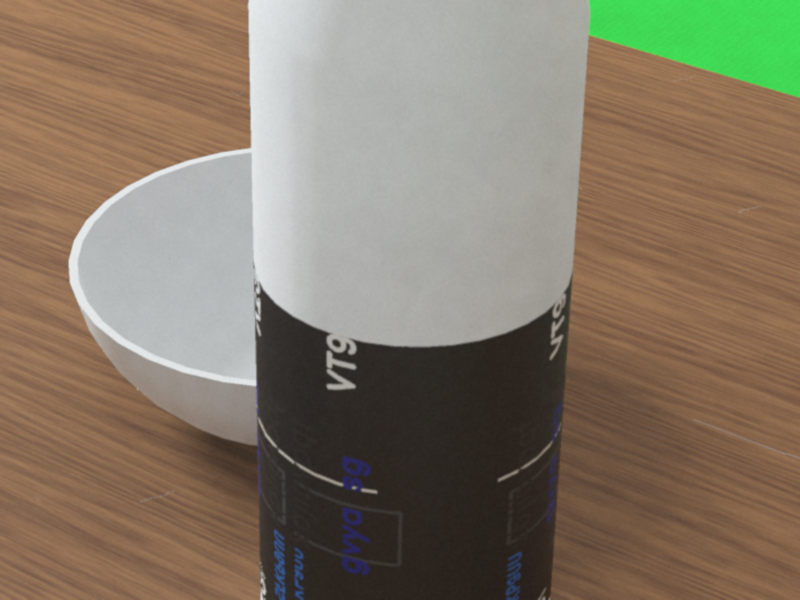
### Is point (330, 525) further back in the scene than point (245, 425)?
Nope.

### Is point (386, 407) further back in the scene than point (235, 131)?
Nope.

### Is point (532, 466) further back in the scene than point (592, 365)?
Nope.

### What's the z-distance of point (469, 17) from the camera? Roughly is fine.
Around 549 millimeters.

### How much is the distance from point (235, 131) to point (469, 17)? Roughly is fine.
Around 472 millimeters.

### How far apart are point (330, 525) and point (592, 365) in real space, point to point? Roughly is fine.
Around 252 millimeters.

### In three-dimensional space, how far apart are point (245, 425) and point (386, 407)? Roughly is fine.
Around 172 millimeters.

